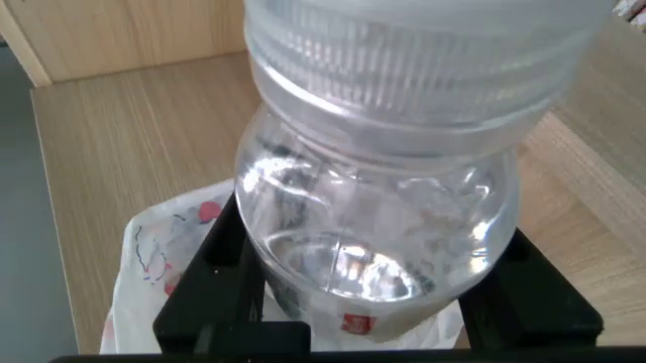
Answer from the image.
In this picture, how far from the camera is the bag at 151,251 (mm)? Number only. 306
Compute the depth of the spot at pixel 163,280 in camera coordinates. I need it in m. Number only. 0.305
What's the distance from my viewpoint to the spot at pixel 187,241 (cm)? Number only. 34.2
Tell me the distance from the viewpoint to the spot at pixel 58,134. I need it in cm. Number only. 38.2
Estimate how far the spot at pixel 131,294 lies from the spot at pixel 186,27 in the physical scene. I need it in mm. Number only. 376
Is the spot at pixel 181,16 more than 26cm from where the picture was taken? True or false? true
